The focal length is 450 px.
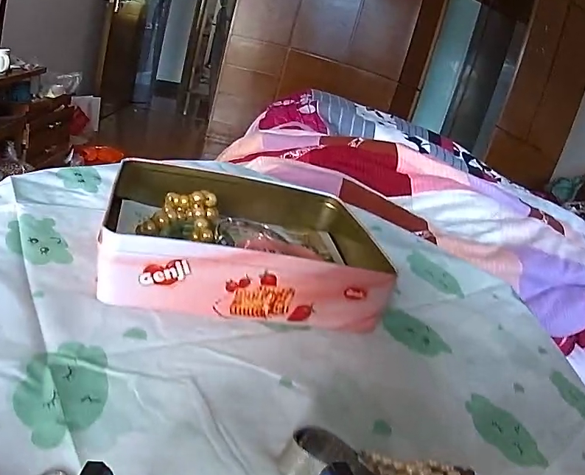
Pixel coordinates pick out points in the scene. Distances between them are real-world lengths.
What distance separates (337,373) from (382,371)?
0.035 meters

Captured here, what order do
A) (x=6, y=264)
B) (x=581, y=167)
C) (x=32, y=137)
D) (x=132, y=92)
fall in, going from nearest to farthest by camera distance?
(x=6, y=264)
(x=32, y=137)
(x=581, y=167)
(x=132, y=92)

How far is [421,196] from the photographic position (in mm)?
914

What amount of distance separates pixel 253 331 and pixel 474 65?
4.014m

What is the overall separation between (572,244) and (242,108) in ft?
8.923

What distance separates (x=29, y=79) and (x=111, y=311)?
1757 millimetres

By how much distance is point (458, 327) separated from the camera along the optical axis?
0.366 metres

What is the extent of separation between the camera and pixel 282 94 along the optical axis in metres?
3.175

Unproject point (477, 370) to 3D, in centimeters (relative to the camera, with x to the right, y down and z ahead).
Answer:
(14.5, 9.2, 31.6)

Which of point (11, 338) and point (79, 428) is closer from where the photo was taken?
point (79, 428)

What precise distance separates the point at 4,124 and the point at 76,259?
4.918 ft

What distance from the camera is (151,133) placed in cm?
314.0

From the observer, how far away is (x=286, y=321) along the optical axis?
0.976ft

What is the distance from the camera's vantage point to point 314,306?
0.976 feet

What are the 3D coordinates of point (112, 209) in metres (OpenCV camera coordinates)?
(-0.125, -0.024, 0.304)

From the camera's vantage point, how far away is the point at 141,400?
7.76 inches

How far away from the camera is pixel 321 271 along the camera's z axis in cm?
28.7

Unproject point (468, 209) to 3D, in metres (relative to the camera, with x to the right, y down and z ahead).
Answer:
(0.357, -0.072, 0.881)

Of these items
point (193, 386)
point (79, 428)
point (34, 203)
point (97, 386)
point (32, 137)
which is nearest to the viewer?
point (79, 428)

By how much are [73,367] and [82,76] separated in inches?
122.97

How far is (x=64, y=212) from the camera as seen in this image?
13.37 inches

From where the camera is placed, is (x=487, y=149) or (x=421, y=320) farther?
(x=487, y=149)

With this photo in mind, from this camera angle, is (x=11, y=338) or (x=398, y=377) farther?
(x=398, y=377)
